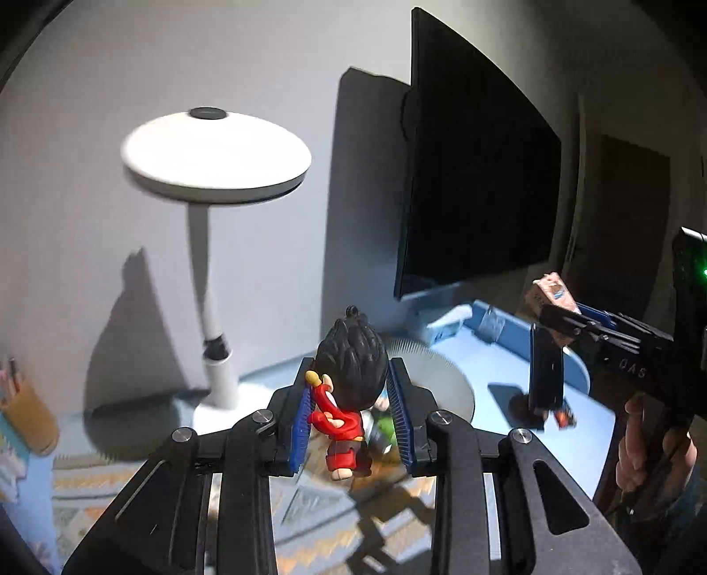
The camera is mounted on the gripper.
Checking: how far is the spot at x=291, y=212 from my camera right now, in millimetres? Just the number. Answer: 399
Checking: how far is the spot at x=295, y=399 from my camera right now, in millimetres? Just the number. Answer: 88
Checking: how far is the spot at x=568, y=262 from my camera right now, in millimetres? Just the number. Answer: 1359
